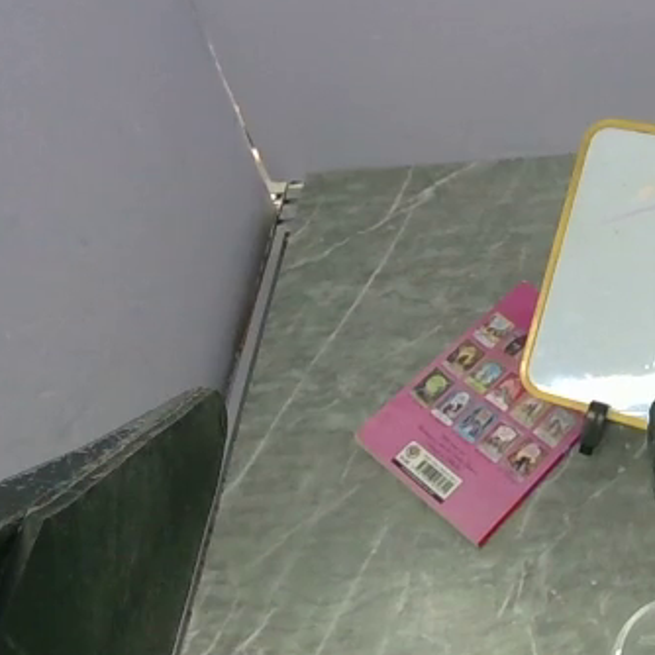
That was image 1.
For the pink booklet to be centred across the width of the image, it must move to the left.
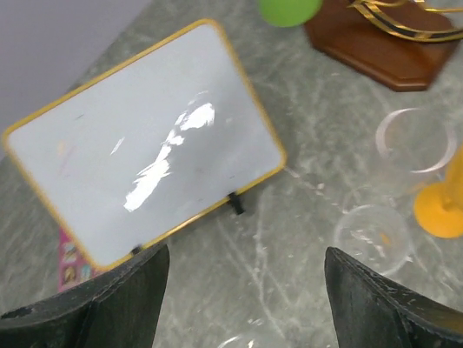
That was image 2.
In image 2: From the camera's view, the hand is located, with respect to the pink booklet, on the right.
